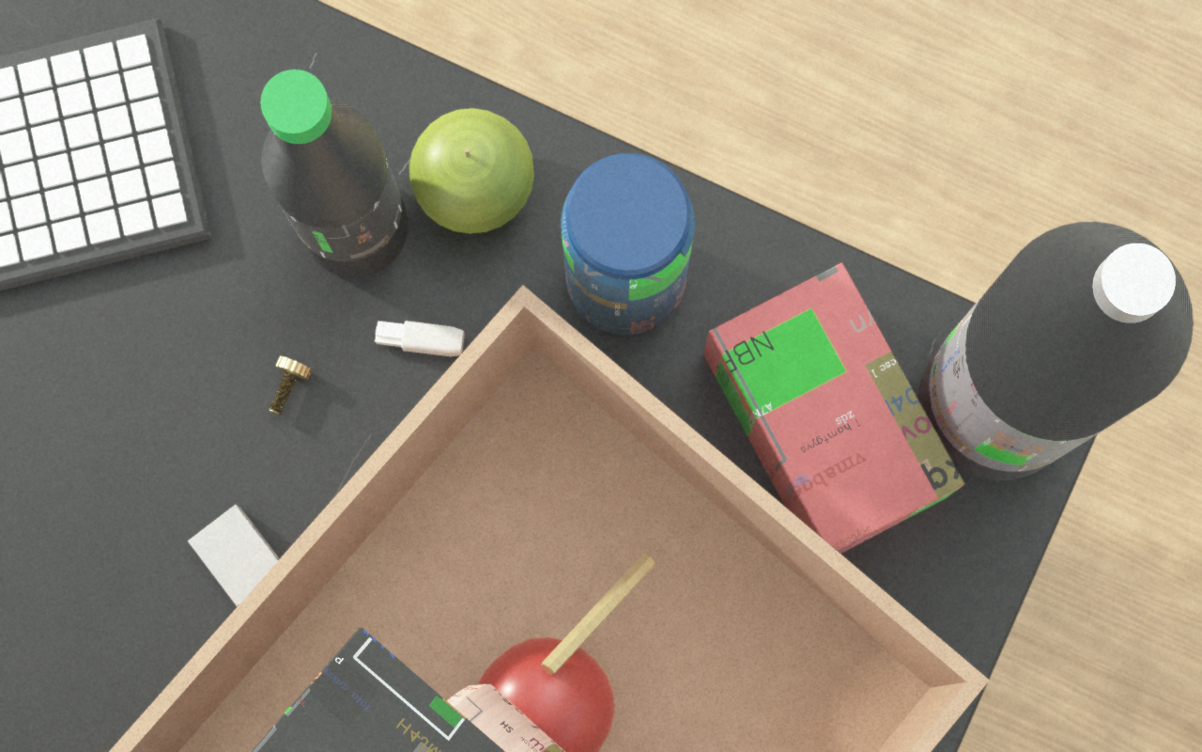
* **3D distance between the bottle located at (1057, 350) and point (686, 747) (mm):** 342
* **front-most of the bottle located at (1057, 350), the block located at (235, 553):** bottle
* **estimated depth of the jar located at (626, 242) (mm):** 1017
